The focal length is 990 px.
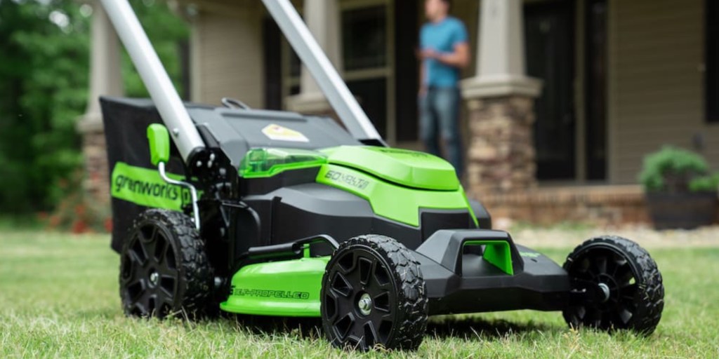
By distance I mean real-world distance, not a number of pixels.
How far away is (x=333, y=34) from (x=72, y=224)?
4.55 metres

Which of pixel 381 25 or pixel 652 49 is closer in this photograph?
pixel 652 49

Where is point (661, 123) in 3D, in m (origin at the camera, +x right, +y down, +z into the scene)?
(3.32, -0.61, 10.83)

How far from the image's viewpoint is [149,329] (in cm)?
350

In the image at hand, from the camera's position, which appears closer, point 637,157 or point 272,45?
point 637,157

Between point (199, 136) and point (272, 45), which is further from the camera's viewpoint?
point (272, 45)

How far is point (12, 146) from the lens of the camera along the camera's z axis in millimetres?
18281

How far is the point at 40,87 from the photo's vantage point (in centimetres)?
1778

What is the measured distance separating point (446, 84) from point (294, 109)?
8.36ft

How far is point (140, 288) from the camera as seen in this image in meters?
4.04

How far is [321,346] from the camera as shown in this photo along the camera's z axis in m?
3.08

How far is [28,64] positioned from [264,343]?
16057 mm

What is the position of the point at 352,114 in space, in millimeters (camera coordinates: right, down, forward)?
(-32, -308, 4676)

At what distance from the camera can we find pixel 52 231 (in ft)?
42.3

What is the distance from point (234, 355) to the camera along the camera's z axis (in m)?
2.89

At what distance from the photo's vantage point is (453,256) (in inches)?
126

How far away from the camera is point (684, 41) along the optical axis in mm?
10562

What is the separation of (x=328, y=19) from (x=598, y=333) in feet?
25.9

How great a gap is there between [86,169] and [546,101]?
6.30 m

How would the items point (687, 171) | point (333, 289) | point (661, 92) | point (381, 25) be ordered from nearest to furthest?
point (333, 289), point (687, 171), point (661, 92), point (381, 25)

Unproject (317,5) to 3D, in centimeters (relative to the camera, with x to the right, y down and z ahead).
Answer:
(-46, -193, 1095)

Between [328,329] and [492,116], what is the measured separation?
661 cm

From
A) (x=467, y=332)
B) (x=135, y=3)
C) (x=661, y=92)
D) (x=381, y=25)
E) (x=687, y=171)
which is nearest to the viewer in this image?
(x=467, y=332)
